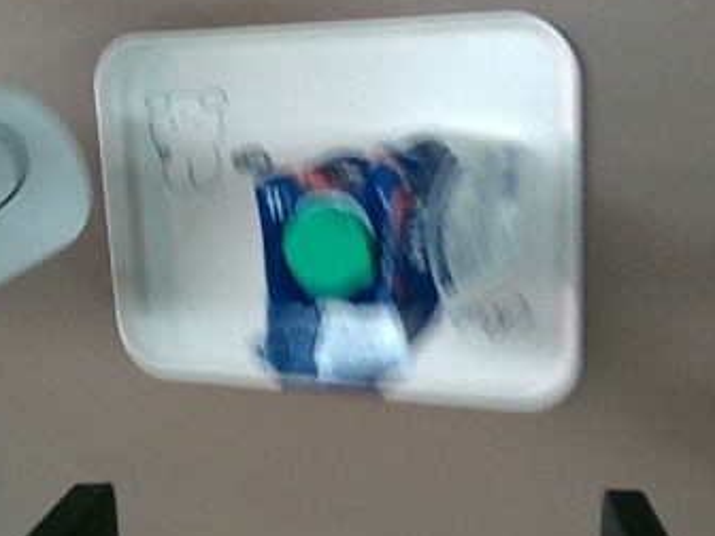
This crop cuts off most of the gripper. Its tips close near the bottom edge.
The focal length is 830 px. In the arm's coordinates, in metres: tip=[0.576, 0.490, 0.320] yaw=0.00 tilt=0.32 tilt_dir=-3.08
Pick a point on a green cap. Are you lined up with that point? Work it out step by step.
Green cap: pixel (328, 239)
Spot straight below the gripper: (573, 243)
Gap right in the picture ≈ -0.061 m
Gap up in the picture ≈ 0.033 m
Picture right, in the arm's axes = (cos(yaw), sin(yaw)) = (cos(0.00), sin(0.00)) = (1.000, 0.000)
Picture up, in the arm's axes = (-sin(yaw), cos(yaw)) = (0.000, 1.000)
Move = gap right * picture right + gap up * picture up = -0.061 * (1.000, 0.000) + 0.033 * (0.000, 1.000) = (-0.061, 0.033) m
Target = tip + move = (0.576, 0.490) + (-0.061, 0.033) = (0.515, 0.523) m
Distance to move = sqrt((-0.061)^2 + 0.033^2) = 0.069 m
Lined up (within 0.02 m)? 0.069 >= 0.02, so no
